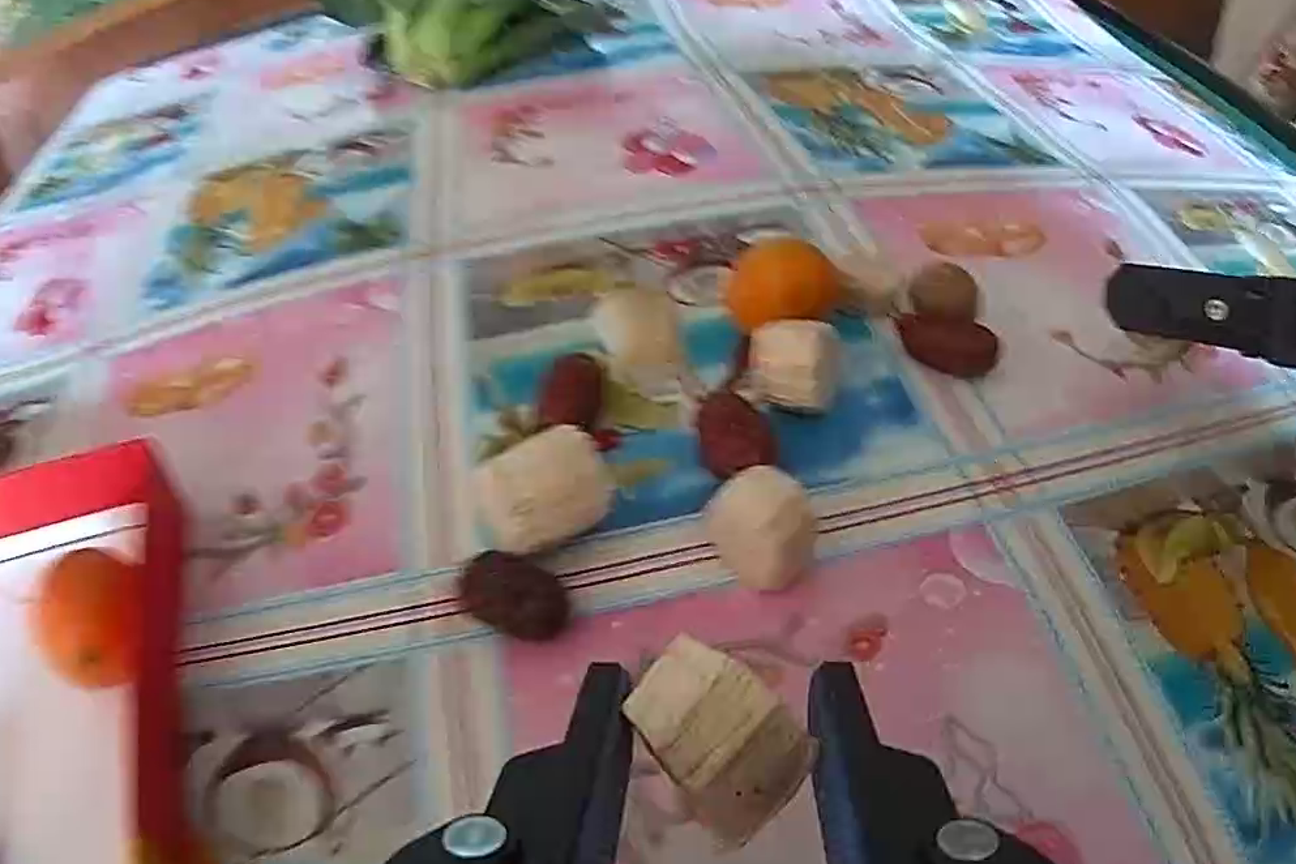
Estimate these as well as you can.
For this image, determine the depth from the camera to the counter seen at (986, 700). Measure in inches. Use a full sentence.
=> Seen from the camera, the counter seen at (986, 700) lies at a depth of 6.6 in.
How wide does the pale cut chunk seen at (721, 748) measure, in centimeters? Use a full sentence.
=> The pale cut chunk seen at (721, 748) is roughly 1.9 cm across.
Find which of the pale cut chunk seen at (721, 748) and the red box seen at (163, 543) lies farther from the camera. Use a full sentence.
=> Comparing the red box seen at (163, 543) and the pale cut chunk seen at (721, 748), the more distant object is the red box.
